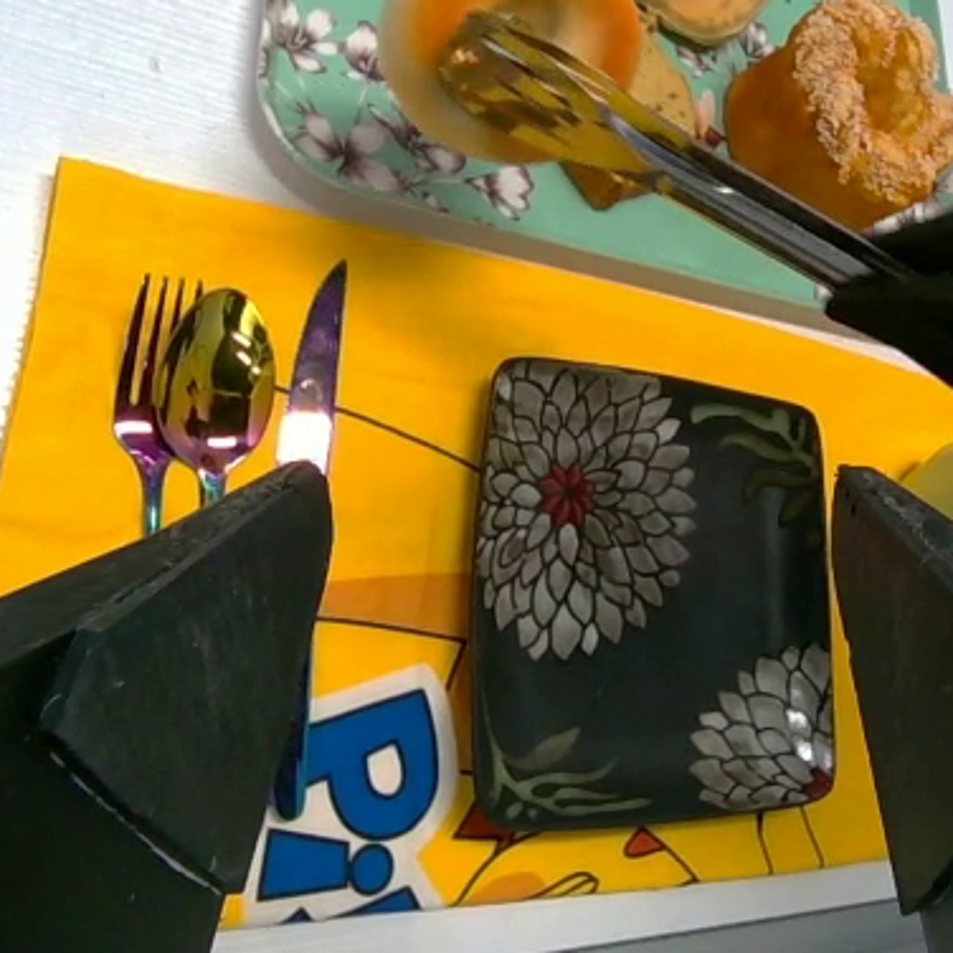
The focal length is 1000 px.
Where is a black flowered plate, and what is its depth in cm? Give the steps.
Position in the image: (650, 581)
Endpoints: (646, 376), (655, 822)
Size in pixels = sqrt((655 - 646)^2 + (822 - 376)^2) = 446 px
Real size ≈ 19.3 cm
Distance = focal length * real size / size in pixels = 1000 * 19.3 / 446 = 43.3 cm
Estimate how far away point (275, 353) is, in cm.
39.3
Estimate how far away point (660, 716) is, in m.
0.44
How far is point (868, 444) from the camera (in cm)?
55.7
